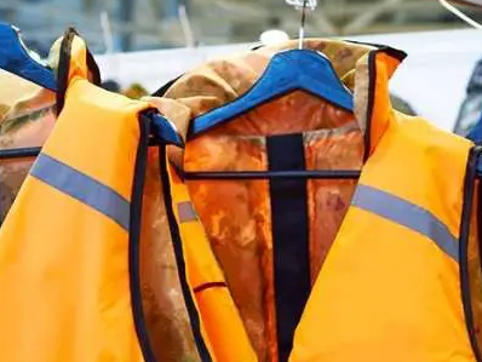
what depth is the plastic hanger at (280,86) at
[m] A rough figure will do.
about 1.7 m
